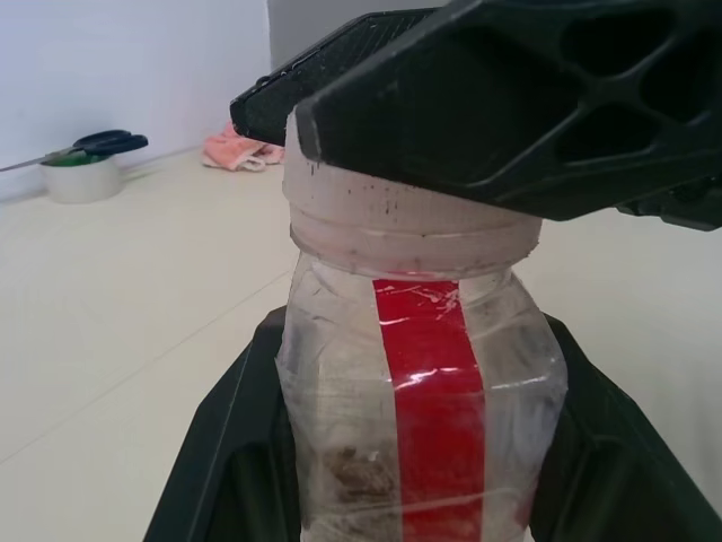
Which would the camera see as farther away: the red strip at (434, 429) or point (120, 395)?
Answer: Point (120, 395) is the farther one.
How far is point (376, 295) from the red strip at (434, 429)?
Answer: Close to 1.9 centimeters.
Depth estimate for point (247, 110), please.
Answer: It's about 7.5 centimeters away.
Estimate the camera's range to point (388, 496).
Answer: Point (388, 496) sits about 6.1 centimeters away.
